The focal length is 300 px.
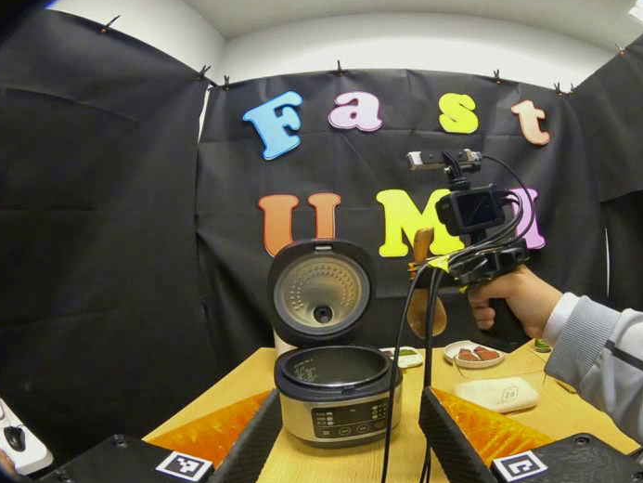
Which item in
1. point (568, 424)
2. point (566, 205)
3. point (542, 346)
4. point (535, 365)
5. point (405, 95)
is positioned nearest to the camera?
point (568, 424)

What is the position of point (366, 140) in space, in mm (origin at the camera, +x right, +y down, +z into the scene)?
(168, -466, 1130)

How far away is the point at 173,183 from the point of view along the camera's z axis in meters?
1.026

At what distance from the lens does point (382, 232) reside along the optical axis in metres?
1.084

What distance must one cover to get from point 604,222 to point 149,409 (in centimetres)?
196.7

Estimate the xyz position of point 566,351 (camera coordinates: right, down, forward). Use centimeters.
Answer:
(26.3, 13.1, 21.7)

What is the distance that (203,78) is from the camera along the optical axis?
3.694ft

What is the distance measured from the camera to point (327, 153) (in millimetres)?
1141

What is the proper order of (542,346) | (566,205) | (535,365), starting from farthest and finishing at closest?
1. (566,205)
2. (542,346)
3. (535,365)

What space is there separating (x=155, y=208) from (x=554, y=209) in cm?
155.1

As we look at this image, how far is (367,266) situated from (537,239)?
0.842 metres

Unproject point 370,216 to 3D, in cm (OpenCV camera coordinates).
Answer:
(18.2, -10.6, 109.6)

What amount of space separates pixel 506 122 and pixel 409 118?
17.75 inches

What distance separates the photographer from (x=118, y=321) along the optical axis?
0.759m

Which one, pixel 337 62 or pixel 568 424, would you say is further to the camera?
pixel 337 62

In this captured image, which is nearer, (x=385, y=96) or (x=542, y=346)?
(x=542, y=346)

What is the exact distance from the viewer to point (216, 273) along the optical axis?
43.58 inches

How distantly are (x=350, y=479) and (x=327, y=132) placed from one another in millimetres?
1243

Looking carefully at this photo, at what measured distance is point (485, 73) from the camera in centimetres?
111.5

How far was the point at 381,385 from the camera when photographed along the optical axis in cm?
40.9

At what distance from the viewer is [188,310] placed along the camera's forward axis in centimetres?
102.6

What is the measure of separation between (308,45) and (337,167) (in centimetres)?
92.7
